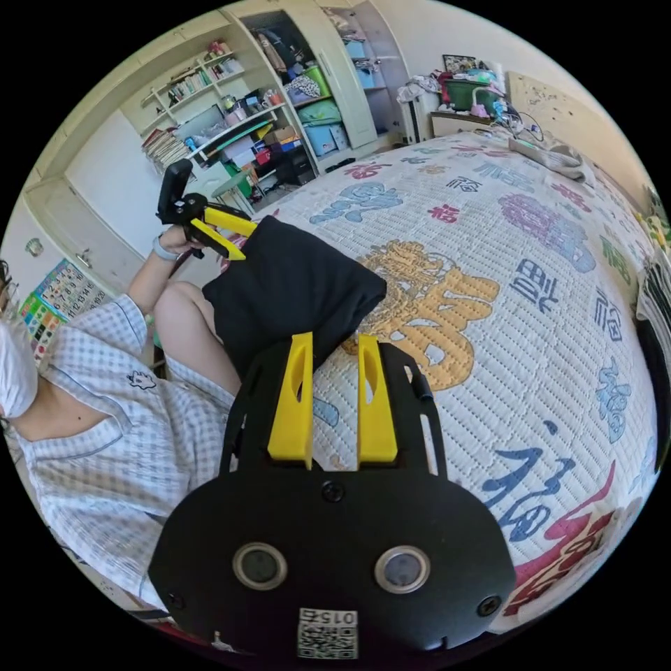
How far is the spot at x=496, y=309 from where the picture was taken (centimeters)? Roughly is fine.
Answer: Its depth is about 15 centimeters.
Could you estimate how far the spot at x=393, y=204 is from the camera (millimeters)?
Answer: Depth: 272 millimeters.
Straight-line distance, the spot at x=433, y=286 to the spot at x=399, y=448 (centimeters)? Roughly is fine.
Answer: Approximately 18 centimeters.
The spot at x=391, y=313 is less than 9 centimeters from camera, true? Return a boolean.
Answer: false
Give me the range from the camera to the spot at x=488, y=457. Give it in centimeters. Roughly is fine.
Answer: Looks like 11 centimeters.
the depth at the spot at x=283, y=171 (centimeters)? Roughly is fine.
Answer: The depth is 155 centimeters.
